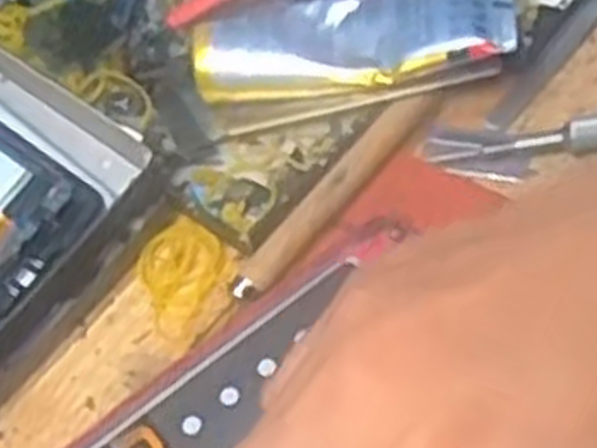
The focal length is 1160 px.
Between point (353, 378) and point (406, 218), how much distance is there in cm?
18.1

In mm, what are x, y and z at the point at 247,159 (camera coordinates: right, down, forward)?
(-18, -23, 420)

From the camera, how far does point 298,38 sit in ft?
1.354

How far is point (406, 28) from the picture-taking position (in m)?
0.400

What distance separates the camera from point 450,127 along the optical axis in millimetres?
413

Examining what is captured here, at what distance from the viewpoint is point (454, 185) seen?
0.402 meters

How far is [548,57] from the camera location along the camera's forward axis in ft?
1.385

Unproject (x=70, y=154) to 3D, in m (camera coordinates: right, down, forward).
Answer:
(-0.080, -0.024, 0.413)

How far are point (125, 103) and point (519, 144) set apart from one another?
0.472 ft

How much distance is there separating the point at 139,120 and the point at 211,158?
0.030 m

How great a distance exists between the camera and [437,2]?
0.399 m

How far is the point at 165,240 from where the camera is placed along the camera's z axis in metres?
0.410

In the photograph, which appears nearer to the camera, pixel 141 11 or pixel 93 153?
pixel 93 153

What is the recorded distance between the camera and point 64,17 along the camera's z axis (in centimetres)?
45.1

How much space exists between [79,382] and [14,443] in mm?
29

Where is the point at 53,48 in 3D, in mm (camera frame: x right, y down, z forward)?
(-92, -66, 445)

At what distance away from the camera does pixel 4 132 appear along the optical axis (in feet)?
1.330

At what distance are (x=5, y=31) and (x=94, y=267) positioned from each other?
0.115 m

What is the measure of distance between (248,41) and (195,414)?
13.4 cm
